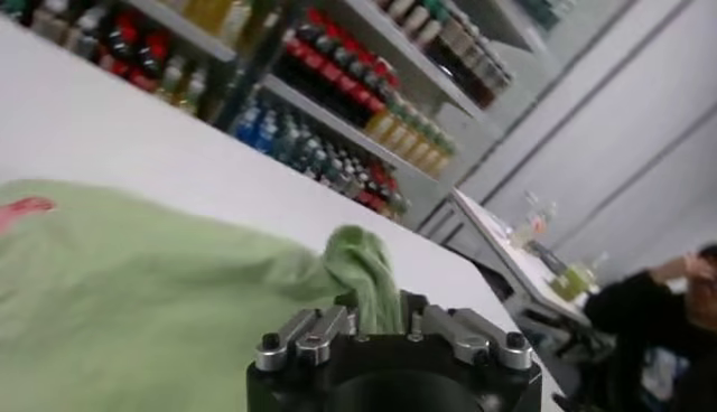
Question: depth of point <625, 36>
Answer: 2.36 metres

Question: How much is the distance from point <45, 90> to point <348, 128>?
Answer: 1.07 metres

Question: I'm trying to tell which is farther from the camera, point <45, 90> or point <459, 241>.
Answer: point <459, 241>

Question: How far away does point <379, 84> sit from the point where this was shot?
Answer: 1.35 metres

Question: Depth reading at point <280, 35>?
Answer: 1.04 metres

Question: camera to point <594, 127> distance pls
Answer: 2.71 metres

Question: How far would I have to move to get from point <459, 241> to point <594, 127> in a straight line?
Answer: 1.30 metres

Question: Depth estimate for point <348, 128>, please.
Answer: 1.36 metres

